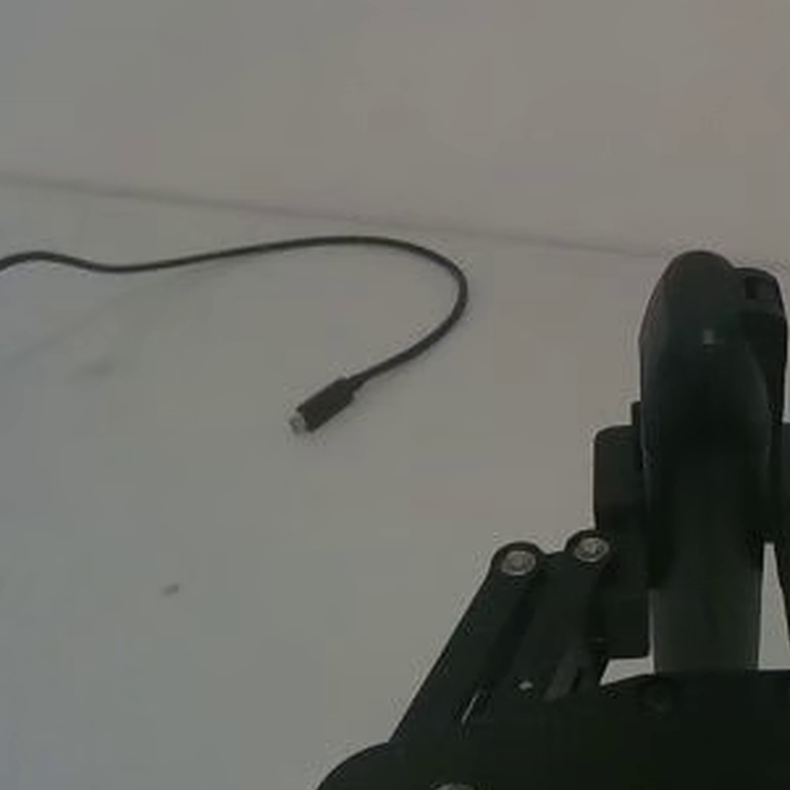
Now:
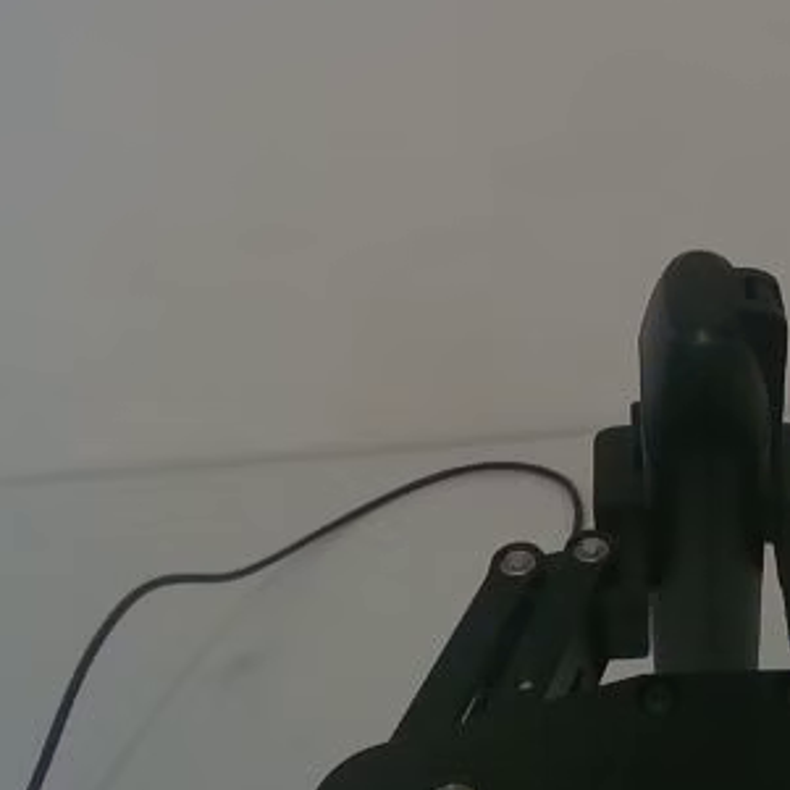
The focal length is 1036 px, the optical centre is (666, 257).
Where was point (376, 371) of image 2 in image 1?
[291, 111]
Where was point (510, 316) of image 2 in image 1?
[442, 86]
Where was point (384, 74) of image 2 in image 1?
out of view
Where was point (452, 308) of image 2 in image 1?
[385, 64]
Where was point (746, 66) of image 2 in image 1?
out of view
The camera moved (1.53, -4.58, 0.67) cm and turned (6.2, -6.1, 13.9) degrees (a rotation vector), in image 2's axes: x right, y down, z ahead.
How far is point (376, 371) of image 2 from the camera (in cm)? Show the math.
Same point in image 1: (291, 111)
Lens distortion: small
With the camera's turn undone = (291, 111) rotated by (-6.2, 6.1, -13.9) degrees = (402, 303)
Parallax in y = 303 - 371 = -68 px
Pixels from centre = 303 - 257 = 46 px
Depth = (focal length * move down - pixels from centre * move ahead) / parallax = (1036 * (-4.58) - 46 * 0.67) / (-68) = (-4744.88 - 30.82) / (-68) = -4775.7 / (-68) = 70.2 cm
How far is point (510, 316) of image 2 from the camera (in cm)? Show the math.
Same point in image 1: (442, 86)
Lens distortion: small
With the camera's turn undone = (442, 86) rotated by (-6.2, 6.1, -13.9) degrees = (536, 245)
Parallax in y = 245 - 316 = -71 px
Pixels from centre = 245 - 257 = -12 px
Depth = (focal length * move down - pixels from centre * move ahead) / parallax = (1036 * (-4.58) - (-12) * 0.67) / (-71) = (-4744.88 - (-8.04)) / (-71) = -4736.84 / (-71) = 66.7 cm
